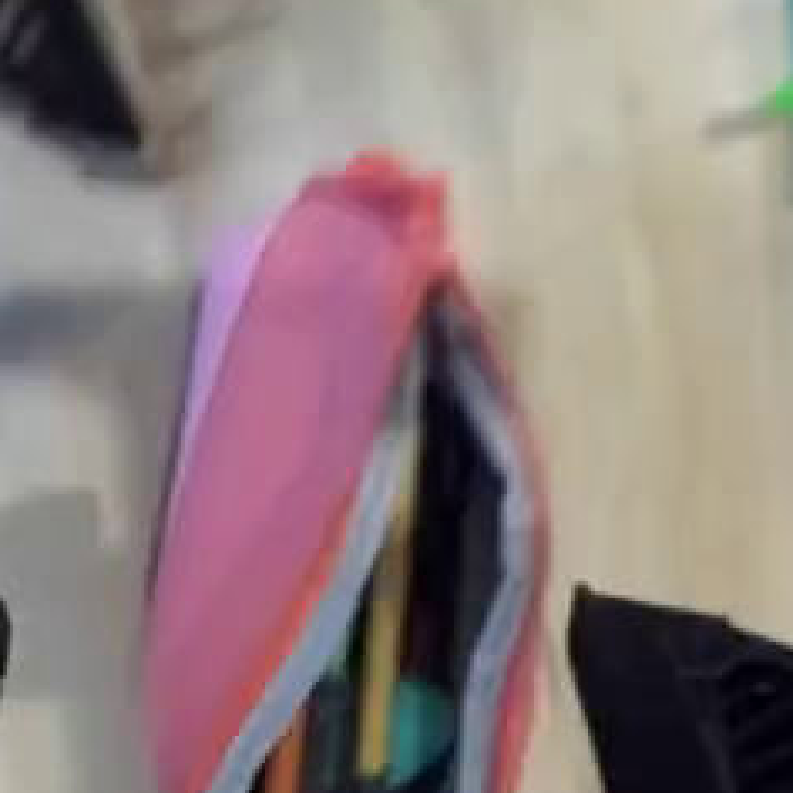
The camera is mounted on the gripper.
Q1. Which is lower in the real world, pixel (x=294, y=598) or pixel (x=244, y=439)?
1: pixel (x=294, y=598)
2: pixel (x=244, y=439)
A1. 2

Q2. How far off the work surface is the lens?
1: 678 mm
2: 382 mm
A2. 2

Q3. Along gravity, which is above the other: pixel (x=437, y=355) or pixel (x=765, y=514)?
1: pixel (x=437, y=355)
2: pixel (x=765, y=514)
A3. 1

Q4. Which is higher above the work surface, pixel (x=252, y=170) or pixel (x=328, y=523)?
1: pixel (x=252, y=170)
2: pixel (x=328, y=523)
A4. 2

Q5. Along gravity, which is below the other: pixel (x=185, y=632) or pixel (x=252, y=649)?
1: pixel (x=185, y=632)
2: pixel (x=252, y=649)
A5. 1

